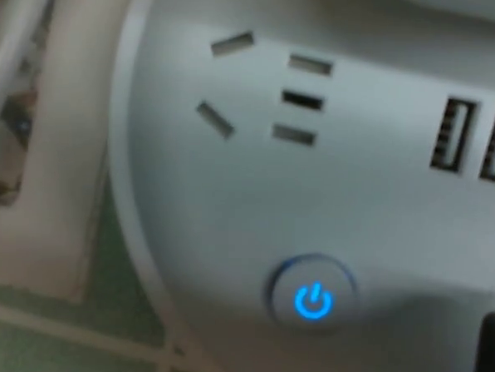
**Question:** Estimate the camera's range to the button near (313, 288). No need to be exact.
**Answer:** 134mm

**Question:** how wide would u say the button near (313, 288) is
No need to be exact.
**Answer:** 15mm

